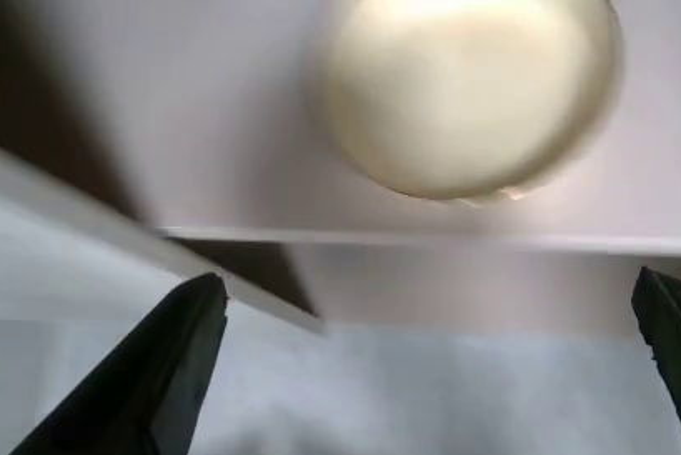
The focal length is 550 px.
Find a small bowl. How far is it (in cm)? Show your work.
Position in the image: (470, 92)
Endpoints: (327, 102), (611, 102)
Span in pixels = 611 - 327 = 284 px
Physical span ≈ 14.3 cm
Distance from the camera = focal length × physical span / span in pixels = 550 × 14.3 / 284 = 27.7 cm
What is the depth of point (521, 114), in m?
0.273
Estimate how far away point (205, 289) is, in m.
0.110
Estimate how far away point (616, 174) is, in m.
0.266
